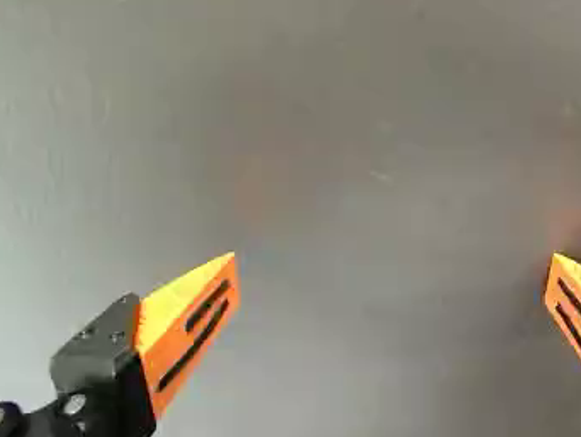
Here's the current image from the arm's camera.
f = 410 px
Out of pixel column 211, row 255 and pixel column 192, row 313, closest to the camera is pixel column 192, row 313.
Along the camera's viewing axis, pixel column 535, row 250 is 15.9 centimetres out.
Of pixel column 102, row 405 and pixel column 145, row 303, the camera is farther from pixel column 145, row 303.
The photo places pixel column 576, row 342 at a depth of 14.1 centimetres.
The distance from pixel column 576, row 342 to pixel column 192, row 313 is 14.5 centimetres.
